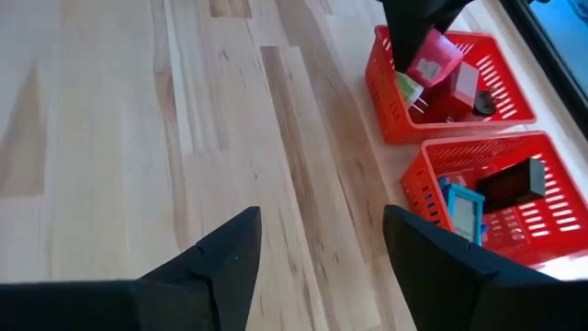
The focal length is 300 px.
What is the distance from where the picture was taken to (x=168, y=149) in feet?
0.80

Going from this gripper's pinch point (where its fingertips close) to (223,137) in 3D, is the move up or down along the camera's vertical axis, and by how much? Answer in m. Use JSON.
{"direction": "up", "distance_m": 0.042}

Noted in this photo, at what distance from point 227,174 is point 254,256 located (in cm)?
16.6

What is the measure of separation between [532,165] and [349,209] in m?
0.16

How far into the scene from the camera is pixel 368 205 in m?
0.27

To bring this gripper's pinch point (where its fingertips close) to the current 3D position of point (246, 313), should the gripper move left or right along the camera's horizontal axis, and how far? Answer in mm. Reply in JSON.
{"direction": "left", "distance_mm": 26}

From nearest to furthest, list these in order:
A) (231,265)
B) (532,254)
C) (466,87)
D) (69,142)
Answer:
(231,265), (69,142), (532,254), (466,87)

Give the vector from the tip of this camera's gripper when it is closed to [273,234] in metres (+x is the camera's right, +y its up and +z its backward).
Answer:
(-0.032, -0.038, -0.130)

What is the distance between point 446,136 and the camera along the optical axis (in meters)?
0.28

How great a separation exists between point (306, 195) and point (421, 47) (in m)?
0.16

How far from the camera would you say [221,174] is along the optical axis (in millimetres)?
248

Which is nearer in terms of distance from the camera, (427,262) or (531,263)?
(427,262)

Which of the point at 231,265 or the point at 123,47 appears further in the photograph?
the point at 123,47

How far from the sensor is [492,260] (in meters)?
0.07

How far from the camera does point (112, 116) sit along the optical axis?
0.24 meters

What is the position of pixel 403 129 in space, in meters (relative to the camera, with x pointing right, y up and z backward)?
(0.091, 0.031, -0.261)

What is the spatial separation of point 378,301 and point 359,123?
166 millimetres

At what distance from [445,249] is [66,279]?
231 mm

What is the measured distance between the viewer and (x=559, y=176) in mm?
275

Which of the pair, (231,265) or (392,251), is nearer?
(231,265)

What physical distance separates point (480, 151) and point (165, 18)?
0.33 meters

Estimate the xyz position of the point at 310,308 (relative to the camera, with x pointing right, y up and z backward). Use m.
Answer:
(0.008, -0.109, -0.224)

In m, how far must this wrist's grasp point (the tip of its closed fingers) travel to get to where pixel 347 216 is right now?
0.16

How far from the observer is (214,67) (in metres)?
0.29

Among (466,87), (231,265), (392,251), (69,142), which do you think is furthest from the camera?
(466,87)

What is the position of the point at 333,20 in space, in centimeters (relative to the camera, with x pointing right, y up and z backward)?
(4.1, 17.3, -35.6)

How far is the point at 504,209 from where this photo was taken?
277 millimetres
